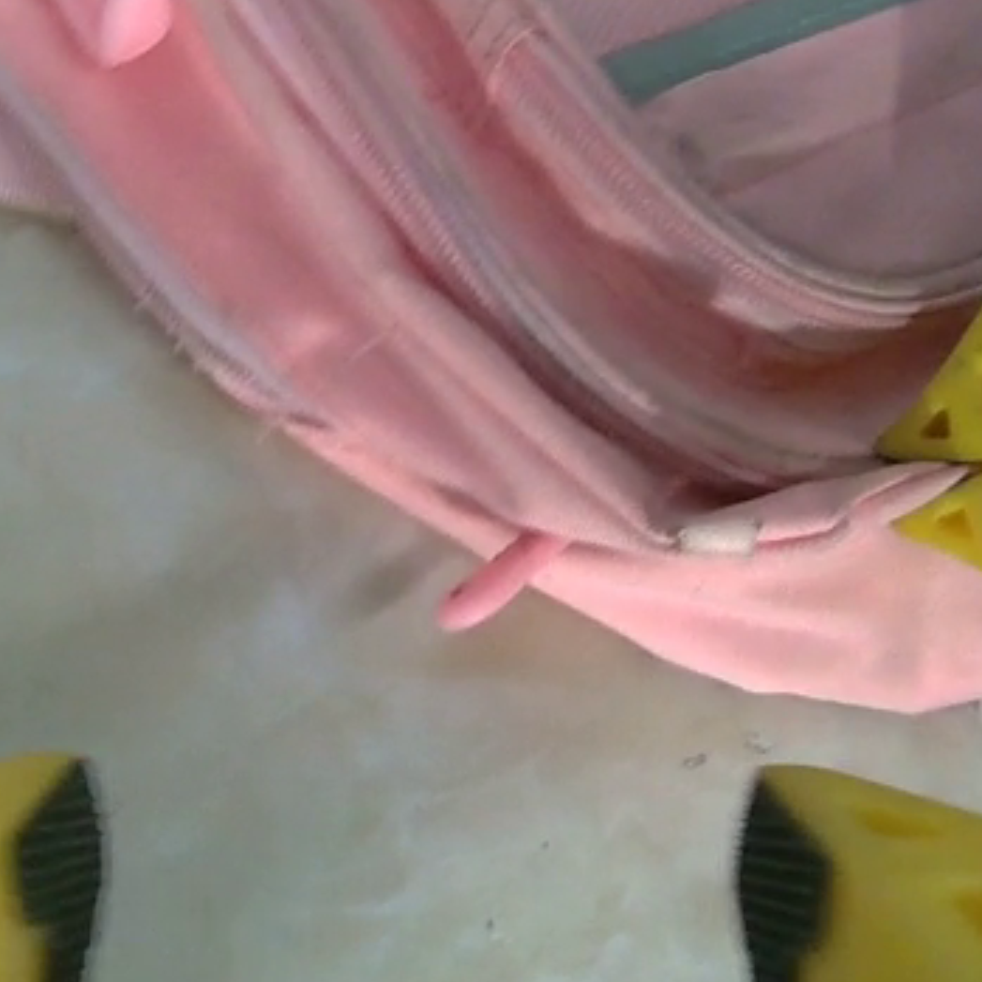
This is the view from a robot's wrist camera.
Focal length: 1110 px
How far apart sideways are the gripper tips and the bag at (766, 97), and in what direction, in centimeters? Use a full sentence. Seen from the wrist camera, the bag at (766, 97) is offset from the fingertips by 6.2 cm to the right.
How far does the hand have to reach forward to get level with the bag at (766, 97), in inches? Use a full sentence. Ignoring sideways offset, the bag at (766, 97) is ahead of the fingertips along the gripper's axis by 5.3 in.
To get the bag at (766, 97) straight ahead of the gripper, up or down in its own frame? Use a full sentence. In the gripper's own frame, the vertical direction toward the bag at (766, 97) is up.
